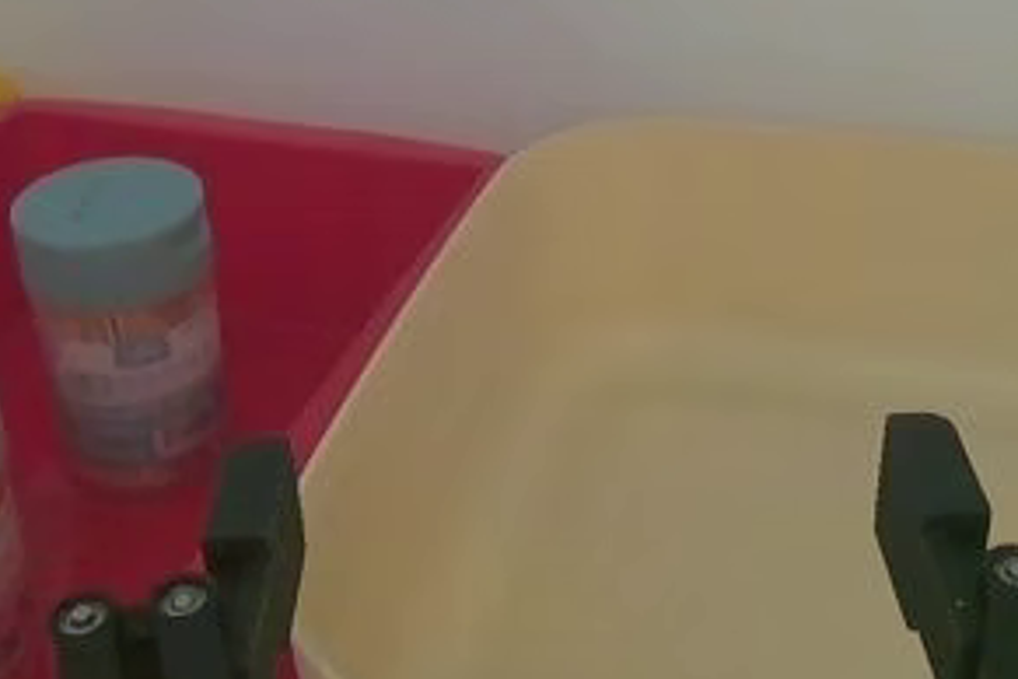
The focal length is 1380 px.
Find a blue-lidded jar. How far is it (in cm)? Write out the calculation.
Location: (113, 232)
Endpoints: (98, 163), (162, 486)
Size in the image = sqrt((162 - 98)^2 + (486 - 163)^2) = 329 px
Physical size: about 8.9 cm
Distance = focal length * physical size / size in the image = 1380 * 8.9 / 329 = 37.3 cm
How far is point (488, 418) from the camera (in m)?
0.388
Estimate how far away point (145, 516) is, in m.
0.372
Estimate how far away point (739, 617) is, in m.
0.344
